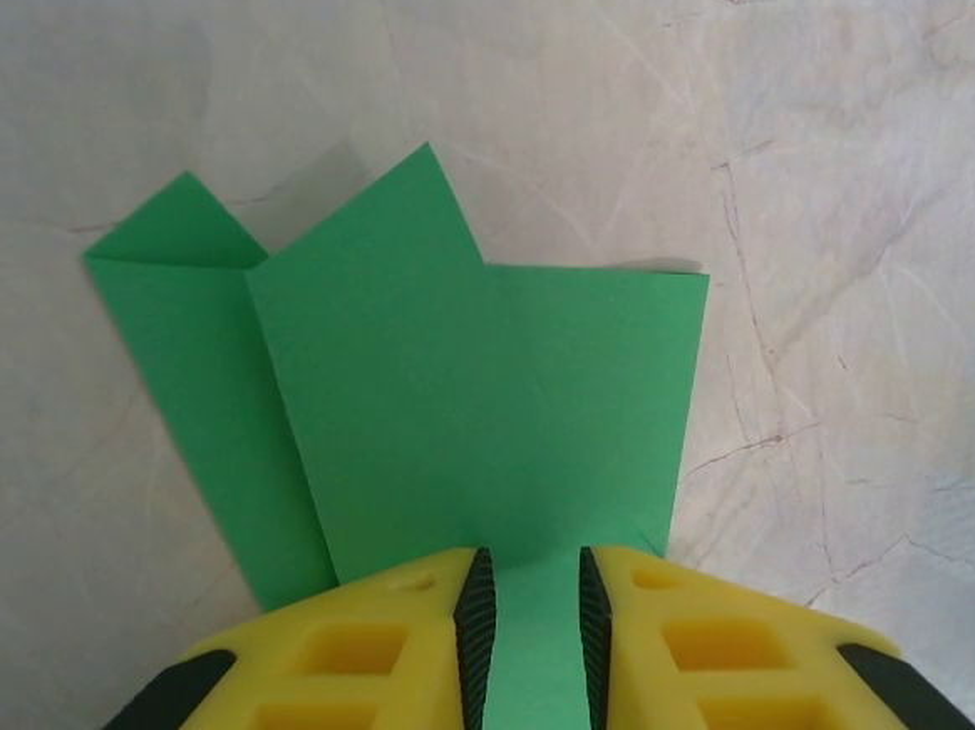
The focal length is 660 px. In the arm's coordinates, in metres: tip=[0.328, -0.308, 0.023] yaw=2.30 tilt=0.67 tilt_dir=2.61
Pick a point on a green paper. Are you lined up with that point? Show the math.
Green paper: at (170, 268)
Going straight down, the gripper lands at: (520, 569)
Error right in the image ≈ -0.039 m
Error up in the image ≈ 0.047 m
Image right, in the arm's axes = (cos(yaw), sin(yaw)) = (cos(2.30), sin(2.30)) = (-0.666, 0.746)
Image up, in the arm's axes = (-sin(yaw), cos(yaw)) = (-0.746, -0.666)
Move = error right × image right + error up × image up = -0.039 × (-0.666, 0.746) + 0.047 × (-0.746, -0.666) = (-0.009, -0.060) m
Target = tip + move = (0.328, -0.308) + (-0.009, -0.060) = (0.319, -0.368) m
Distance to move = √((-0.009)² + (-0.060)²) = 0.061 m
Lined up (within 0.02 m)? 0.061 ≥ 0.02, so no
